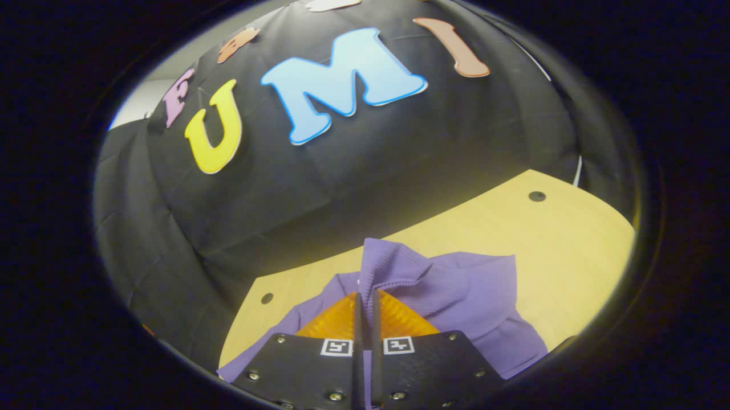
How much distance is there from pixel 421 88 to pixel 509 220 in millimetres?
358

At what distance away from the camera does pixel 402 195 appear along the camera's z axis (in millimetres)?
450

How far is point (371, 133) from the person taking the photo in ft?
1.239

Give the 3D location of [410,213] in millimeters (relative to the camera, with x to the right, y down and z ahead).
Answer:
(118, 11, 478)

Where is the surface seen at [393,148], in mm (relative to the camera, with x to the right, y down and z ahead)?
(62, -157, 389)

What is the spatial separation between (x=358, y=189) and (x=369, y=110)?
8.66 inches

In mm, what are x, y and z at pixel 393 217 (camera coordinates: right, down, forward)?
(73, 23, 490)

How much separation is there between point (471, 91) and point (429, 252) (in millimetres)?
415

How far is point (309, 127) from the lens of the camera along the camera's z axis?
379 mm

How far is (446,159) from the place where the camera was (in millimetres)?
383

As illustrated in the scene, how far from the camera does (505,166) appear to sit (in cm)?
36.5

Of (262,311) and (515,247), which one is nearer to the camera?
(515,247)

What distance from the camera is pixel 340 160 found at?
0.421 meters

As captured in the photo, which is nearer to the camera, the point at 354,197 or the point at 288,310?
the point at 288,310

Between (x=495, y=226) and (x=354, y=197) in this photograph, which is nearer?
(x=495, y=226)

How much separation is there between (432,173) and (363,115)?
0.729ft

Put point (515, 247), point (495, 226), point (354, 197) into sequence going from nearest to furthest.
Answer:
point (515, 247)
point (495, 226)
point (354, 197)

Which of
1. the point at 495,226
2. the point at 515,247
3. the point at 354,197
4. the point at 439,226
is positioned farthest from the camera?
the point at 354,197

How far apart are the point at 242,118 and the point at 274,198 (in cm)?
29.9

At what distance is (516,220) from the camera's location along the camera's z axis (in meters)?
0.262

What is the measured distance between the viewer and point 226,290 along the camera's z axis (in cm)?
56.9

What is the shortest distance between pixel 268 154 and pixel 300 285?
0.388m

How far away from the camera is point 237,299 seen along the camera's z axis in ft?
1.925
